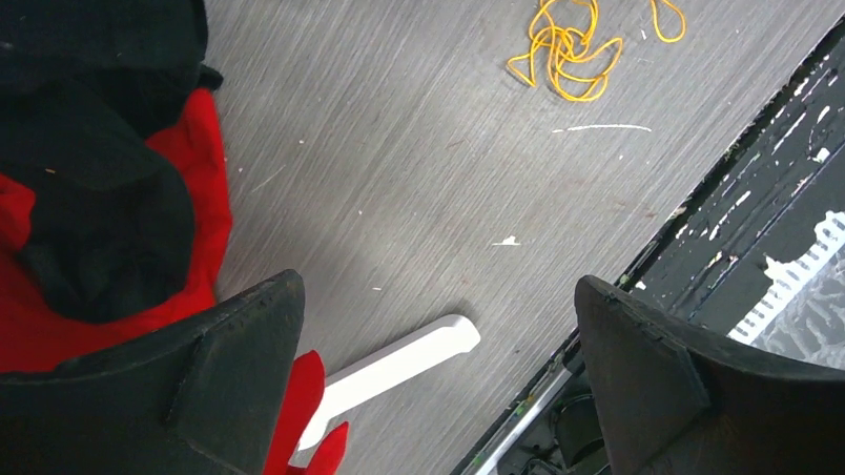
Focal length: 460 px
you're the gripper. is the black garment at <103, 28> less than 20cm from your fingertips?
Yes
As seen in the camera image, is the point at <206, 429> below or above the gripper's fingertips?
Below
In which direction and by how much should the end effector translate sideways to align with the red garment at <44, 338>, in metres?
0.266 to the left
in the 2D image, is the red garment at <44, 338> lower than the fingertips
Yes
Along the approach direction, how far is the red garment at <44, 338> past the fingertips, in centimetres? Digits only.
5.3
